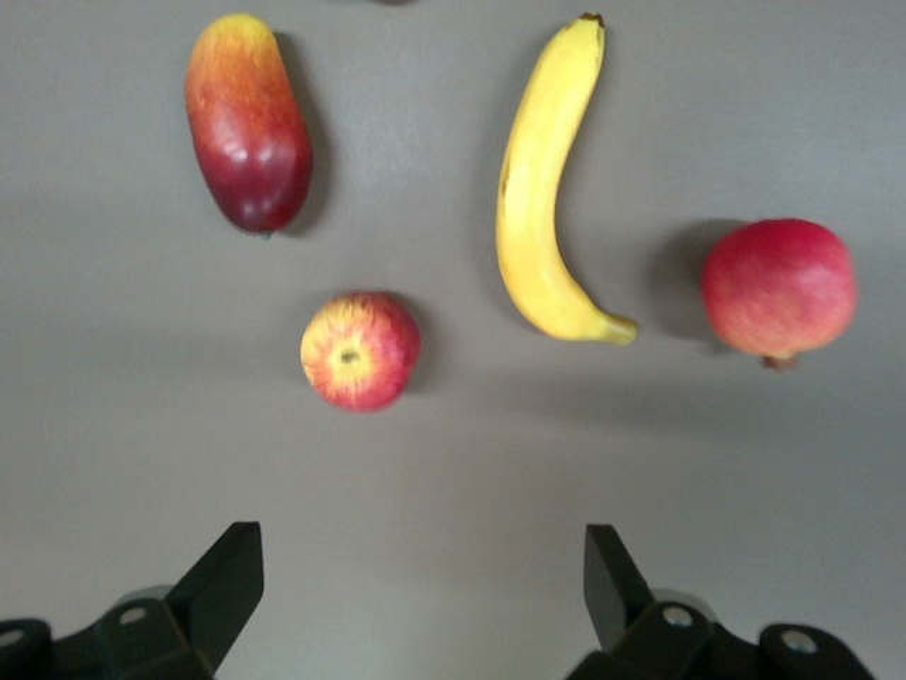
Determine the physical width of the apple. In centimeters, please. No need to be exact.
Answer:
My estimate is 7 cm.
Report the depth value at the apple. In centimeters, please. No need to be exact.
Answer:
It's about 32 cm away.
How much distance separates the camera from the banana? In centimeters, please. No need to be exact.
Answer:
Somewhere near 31 cm.
